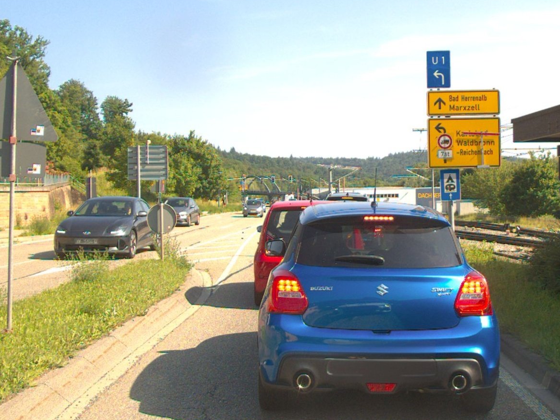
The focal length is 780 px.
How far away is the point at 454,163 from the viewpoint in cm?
1906

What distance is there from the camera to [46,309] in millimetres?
9361

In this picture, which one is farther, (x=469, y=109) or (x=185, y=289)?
(x=469, y=109)

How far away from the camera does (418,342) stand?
5159mm

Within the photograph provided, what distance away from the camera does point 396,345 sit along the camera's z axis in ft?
16.8

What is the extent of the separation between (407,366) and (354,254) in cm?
145

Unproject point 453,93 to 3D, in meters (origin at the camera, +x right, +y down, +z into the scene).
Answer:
(4.30, -2.75, 19.05)

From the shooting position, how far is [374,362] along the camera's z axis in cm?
521

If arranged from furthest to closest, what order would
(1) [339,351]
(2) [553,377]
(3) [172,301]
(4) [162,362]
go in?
(3) [172,301] > (4) [162,362] > (2) [553,377] > (1) [339,351]

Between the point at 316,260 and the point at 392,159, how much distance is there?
1312 cm

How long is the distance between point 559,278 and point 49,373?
7556mm

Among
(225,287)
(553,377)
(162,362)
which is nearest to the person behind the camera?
(553,377)

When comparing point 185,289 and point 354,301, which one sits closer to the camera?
point 354,301

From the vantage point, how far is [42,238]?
27.9 metres

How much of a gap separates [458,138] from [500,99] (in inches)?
54.9

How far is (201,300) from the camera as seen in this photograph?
11685 mm

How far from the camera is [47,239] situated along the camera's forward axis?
2836cm

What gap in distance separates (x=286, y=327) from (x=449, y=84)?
14.9 m

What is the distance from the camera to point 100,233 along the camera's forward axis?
1925 cm

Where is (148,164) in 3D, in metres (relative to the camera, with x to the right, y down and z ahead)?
(-10.13, -3.38, 60.54)

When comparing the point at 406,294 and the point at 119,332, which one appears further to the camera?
the point at 119,332

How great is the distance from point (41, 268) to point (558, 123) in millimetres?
10866

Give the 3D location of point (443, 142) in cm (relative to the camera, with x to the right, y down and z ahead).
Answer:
(406, -160, 1906)
